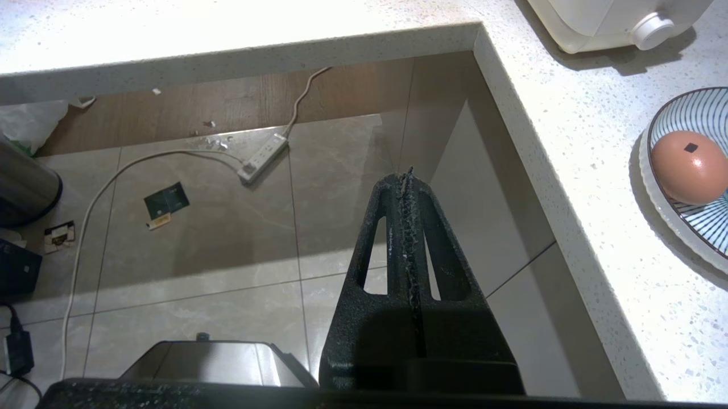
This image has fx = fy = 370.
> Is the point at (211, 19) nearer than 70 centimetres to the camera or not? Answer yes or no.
yes
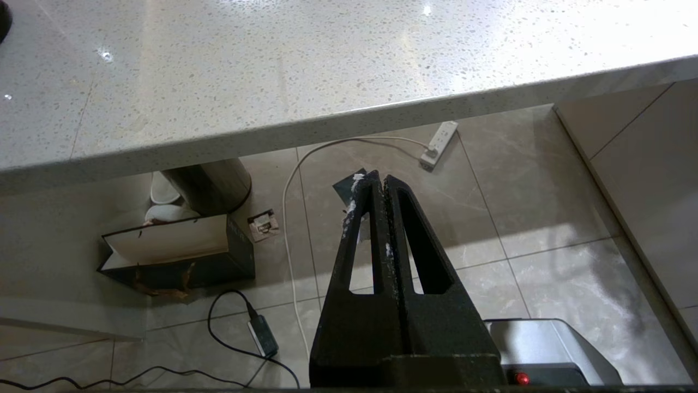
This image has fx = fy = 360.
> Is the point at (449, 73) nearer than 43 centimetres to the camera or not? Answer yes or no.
yes
